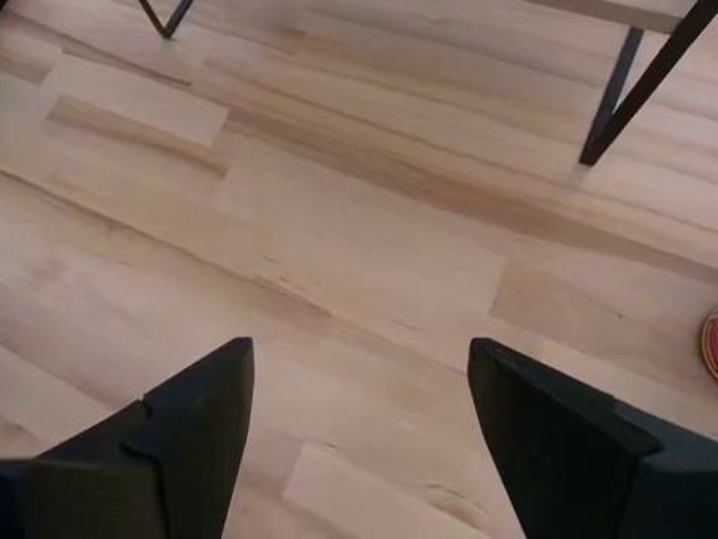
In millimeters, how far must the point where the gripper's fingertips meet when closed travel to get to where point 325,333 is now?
265

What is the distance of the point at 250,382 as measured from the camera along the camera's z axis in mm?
101

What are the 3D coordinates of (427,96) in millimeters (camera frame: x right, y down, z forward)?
(57, -148, 420)

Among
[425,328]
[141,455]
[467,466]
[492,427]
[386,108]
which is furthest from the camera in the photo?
[386,108]

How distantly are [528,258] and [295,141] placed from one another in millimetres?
214

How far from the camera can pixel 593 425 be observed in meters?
0.069

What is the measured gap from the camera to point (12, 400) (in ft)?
1.238

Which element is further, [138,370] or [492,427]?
[138,370]

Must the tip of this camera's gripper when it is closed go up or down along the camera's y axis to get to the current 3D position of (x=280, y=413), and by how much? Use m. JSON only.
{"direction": "down", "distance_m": 0.089}

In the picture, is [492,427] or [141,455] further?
[492,427]

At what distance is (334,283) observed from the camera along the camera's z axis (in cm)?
38.2

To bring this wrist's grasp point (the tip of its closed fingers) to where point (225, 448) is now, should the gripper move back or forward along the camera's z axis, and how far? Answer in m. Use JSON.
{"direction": "back", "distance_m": 0.028}

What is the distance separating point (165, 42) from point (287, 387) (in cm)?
35.4

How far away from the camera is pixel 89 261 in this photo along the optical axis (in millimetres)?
405

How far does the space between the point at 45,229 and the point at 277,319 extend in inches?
9.30

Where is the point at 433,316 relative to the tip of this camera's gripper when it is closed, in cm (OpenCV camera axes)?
(5.3, 1.6, 25.9)

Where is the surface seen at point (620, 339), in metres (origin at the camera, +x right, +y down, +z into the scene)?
(0.182, 0.049, 0.354)

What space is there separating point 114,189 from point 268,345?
20.6 cm

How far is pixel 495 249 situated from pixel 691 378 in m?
0.154

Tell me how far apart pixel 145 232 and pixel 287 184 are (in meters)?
0.131

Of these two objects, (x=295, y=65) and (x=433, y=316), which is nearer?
(x=433, y=316)

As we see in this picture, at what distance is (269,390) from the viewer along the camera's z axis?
1.191 ft

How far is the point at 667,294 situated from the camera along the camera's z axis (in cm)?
36.0

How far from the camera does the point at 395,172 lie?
40.3cm

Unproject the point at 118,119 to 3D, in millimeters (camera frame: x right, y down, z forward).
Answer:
(-228, -143, 442)

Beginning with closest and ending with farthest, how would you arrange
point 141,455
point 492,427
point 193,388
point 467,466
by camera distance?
point 141,455, point 193,388, point 492,427, point 467,466

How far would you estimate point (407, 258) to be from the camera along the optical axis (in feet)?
1.254
